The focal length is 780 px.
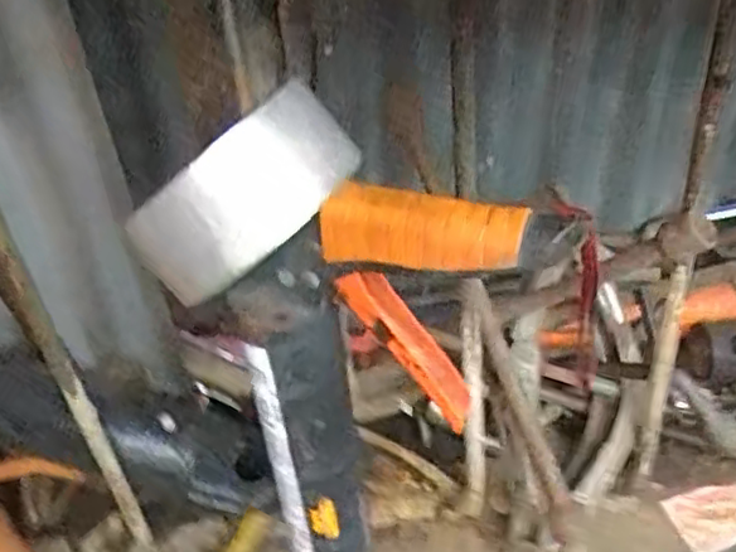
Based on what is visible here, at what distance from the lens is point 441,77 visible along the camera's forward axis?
1.883ft

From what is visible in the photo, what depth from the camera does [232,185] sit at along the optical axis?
1.067 feet

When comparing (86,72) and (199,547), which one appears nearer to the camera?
(86,72)

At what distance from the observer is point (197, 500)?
689 mm

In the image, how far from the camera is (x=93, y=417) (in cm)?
58.7

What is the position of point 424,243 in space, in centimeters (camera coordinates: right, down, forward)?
(2.2, -1.3, 30.7)

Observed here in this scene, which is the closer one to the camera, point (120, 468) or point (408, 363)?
point (408, 363)

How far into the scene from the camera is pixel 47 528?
68.5 cm

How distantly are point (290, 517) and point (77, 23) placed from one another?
340mm

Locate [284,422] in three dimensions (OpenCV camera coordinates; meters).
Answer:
(-0.043, 0.076, 0.401)

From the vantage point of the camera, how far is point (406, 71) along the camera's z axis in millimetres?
601

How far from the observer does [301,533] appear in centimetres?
46.8

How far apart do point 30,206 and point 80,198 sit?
0.217 ft

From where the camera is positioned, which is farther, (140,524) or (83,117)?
(140,524)

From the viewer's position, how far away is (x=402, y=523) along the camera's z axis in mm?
679

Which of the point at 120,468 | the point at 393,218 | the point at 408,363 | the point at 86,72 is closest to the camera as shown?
the point at 393,218

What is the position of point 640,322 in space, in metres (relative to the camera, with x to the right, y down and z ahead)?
(0.271, 0.046, 0.772)

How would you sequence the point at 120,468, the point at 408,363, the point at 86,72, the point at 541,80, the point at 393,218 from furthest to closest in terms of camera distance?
the point at 541,80
the point at 120,468
the point at 86,72
the point at 408,363
the point at 393,218

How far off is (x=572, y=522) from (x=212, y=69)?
425 mm

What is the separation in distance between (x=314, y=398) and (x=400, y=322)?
0.203 feet

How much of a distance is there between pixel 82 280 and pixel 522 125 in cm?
43.5

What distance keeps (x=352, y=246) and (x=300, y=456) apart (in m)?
0.147

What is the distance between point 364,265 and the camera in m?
0.331
